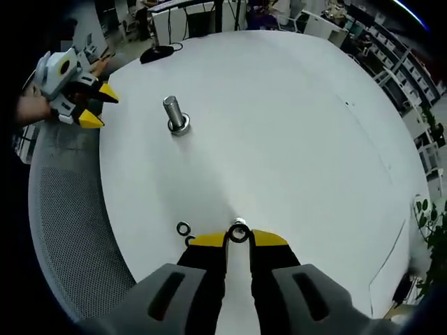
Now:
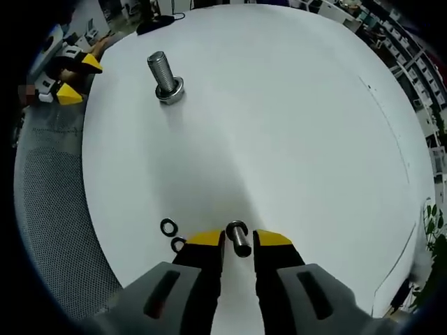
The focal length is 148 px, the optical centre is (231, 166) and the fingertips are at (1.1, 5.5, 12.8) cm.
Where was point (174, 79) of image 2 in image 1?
[182, 116]
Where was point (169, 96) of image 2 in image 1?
[179, 130]
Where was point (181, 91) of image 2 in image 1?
[188, 126]
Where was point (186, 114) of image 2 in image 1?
[193, 145]
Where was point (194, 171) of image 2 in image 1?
[201, 187]
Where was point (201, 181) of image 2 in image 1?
[207, 195]
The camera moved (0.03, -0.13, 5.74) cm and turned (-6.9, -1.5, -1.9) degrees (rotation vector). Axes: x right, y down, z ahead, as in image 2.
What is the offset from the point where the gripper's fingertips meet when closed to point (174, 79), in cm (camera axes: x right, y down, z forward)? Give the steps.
Match in image 1: (182, 116)
Lens distortion: too large to triangulate
Estimated depth ≈ 14.8 cm
Right of the camera ≈ -6.9 cm
Down from the camera ≈ -10.6 cm
Offset = (right, down, depth) - fingertips = (-6.9, -10.6, 14.8) - (1.1, 5.5, 12.8) = (-8.0, -16.1, 2.0) cm
If I closed now, would that point be between the fingertips? no
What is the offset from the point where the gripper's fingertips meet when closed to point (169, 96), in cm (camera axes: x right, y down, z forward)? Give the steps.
Match in image 1: (179, 130)
Lens distortion: too large to triangulate
Estimated depth ≈ 14.5 cm
Right of the camera ≈ -7.2 cm
Down from the camera ≈ -8.0 cm
Offset = (right, down, depth) - fingertips = (-7.2, -8.0, 14.5) - (1.1, 5.5, 12.8) = (-8.3, -13.5, 1.7) cm
If I closed now, would that point be between the fingertips? no
